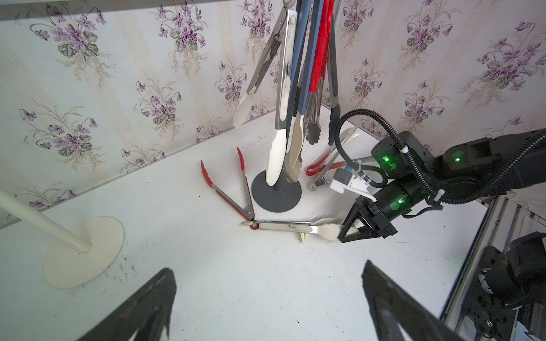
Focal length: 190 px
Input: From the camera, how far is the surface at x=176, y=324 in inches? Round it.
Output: 13 inches
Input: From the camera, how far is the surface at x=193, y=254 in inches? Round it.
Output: 16 inches
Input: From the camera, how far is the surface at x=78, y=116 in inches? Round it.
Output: 17 inches
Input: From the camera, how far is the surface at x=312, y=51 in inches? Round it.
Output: 10 inches
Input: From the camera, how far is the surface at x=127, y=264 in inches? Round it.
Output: 16 inches
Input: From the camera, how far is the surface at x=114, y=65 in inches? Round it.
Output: 17 inches
